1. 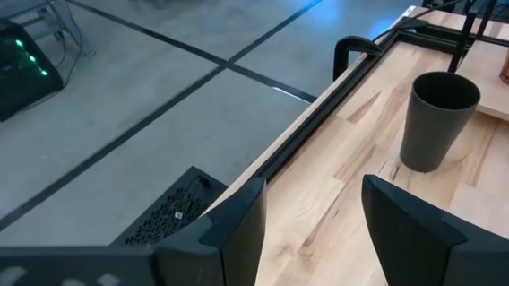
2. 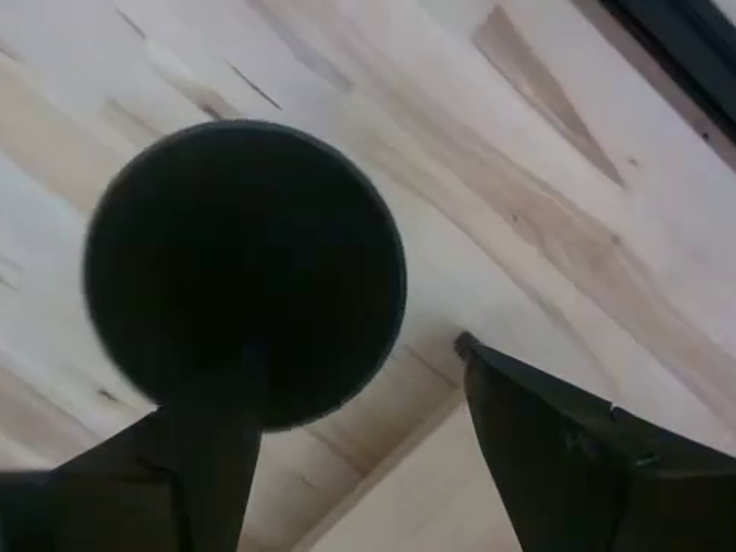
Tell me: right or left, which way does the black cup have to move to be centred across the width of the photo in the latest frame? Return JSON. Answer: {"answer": "right"}
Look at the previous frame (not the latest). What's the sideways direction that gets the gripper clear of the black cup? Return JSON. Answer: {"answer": "left"}
